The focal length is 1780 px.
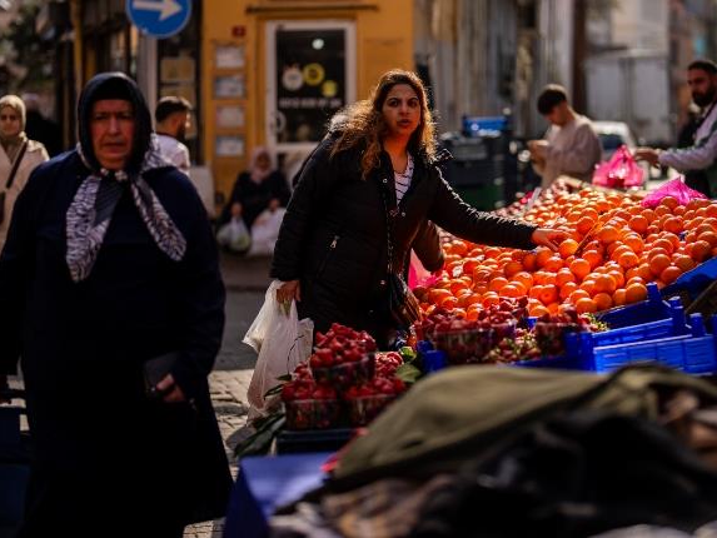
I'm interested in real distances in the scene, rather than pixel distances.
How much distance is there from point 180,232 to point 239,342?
801 cm

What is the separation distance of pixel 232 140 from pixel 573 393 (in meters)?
17.9

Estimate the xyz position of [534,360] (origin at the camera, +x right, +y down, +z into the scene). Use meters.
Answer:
(0.56, 0.29, 5.68)

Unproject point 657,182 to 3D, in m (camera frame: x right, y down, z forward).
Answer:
(5.86, -1.71, 34.67)

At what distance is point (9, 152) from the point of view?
12.1 metres

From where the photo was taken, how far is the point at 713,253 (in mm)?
7407

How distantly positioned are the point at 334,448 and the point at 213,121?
16484mm

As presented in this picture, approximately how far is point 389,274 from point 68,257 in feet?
8.79

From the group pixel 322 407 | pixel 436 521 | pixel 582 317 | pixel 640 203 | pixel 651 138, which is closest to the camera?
pixel 436 521

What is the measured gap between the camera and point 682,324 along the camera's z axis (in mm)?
6153

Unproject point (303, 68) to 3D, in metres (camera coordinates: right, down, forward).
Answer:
(-0.65, -2.38, 21.15)

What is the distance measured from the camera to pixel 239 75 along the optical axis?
69.9ft

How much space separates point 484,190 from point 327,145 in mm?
15109

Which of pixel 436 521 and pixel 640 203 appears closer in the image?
pixel 436 521

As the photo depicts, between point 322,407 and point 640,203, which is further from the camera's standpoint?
point 640,203

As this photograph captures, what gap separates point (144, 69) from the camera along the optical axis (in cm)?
2208

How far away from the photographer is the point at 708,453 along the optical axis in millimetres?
3685

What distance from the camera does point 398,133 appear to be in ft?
24.5

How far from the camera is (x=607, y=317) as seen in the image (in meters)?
7.07

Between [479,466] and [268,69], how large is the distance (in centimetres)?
1793

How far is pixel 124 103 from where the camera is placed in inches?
206

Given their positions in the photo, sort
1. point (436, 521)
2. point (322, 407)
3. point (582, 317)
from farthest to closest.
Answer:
1. point (582, 317)
2. point (322, 407)
3. point (436, 521)
